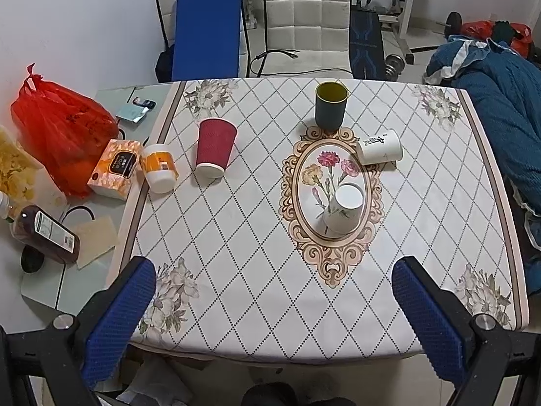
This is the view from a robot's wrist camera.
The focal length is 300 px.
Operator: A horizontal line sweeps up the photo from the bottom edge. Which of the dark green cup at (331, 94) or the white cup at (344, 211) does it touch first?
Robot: the white cup
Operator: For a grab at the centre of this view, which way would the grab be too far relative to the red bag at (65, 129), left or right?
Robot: right
